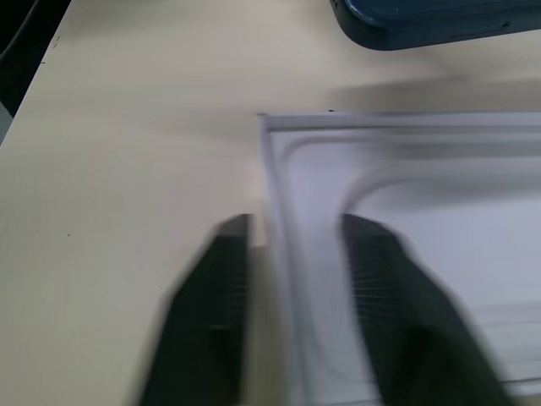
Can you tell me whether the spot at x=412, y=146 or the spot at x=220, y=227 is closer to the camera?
The spot at x=220, y=227
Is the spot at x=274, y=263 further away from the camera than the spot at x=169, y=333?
Yes
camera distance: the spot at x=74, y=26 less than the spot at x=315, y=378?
No
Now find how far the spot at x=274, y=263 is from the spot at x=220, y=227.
~0.021 metres
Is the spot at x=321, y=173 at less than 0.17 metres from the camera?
Yes
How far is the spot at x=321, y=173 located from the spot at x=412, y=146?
~0.038 metres
